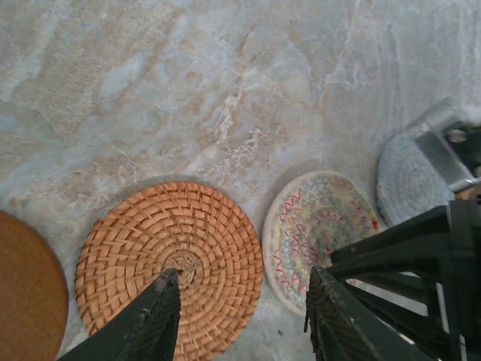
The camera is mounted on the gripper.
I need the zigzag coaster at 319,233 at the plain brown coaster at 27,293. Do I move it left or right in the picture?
left
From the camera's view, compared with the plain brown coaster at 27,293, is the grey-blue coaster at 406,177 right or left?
right
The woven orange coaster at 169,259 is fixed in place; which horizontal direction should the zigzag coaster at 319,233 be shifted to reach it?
left
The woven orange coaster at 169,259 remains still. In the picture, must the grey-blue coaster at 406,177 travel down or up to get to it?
down
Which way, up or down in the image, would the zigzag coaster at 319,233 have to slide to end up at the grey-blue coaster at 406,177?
up
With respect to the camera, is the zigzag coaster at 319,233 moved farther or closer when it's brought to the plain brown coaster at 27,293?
closer
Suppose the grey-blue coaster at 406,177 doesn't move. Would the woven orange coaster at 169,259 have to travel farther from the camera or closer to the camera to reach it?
farther
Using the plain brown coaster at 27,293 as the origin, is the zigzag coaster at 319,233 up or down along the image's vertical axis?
up
